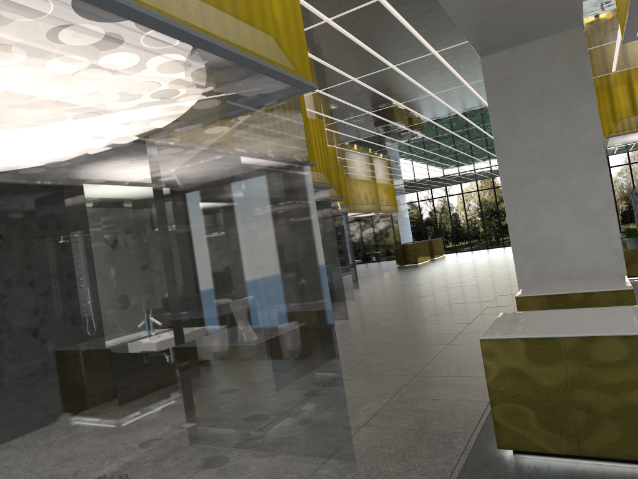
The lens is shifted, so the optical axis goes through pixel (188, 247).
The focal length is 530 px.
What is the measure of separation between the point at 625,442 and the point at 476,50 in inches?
301

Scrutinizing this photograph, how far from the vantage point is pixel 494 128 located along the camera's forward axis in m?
10.1

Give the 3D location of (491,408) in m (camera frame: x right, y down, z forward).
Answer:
(2.85, 1.52, 5.02)

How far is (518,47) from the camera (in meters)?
9.81

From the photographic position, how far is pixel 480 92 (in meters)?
15.1

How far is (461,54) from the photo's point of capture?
453 inches

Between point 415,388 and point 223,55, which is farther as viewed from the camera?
point 415,388

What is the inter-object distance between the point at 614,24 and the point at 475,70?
105 inches

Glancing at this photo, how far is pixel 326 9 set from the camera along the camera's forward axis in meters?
8.36

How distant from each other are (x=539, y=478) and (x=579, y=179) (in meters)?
6.96

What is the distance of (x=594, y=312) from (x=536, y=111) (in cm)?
573

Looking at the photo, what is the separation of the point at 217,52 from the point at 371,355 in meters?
7.77

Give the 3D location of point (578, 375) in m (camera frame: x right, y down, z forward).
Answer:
(3.36, 1.10, 4.60)

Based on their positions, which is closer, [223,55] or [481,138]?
[223,55]

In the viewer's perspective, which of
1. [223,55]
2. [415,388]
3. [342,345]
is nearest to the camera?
[223,55]

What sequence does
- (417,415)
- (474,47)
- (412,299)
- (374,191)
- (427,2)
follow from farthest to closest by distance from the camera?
1. (374,191)
2. (412,299)
3. (474,47)
4. (427,2)
5. (417,415)

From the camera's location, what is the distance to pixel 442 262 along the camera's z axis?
35508mm

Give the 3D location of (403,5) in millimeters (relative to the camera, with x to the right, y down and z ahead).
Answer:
(3491, -3929, 8654)

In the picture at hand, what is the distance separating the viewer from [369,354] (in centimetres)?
1039

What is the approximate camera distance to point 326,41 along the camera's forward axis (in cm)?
969

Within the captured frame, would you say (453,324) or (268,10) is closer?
(268,10)

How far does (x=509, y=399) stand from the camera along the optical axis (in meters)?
4.93

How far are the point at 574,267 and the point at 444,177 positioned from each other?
31.7 m
